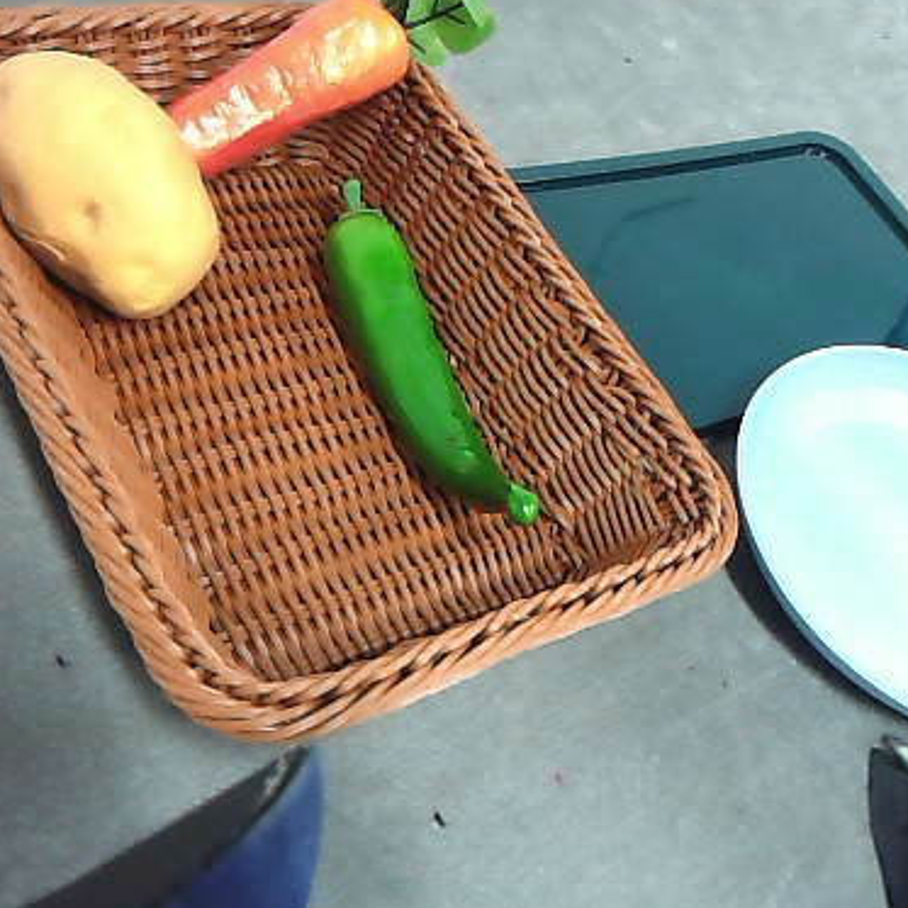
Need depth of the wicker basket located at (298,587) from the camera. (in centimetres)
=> around 36.0 cm
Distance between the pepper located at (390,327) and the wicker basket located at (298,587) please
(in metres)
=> around 0.102 m
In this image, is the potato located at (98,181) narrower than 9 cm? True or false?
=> true
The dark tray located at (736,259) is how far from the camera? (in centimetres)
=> around 55.0 cm
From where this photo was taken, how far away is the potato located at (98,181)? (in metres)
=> around 0.350 m
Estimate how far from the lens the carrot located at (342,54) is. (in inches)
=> around 16.3 in
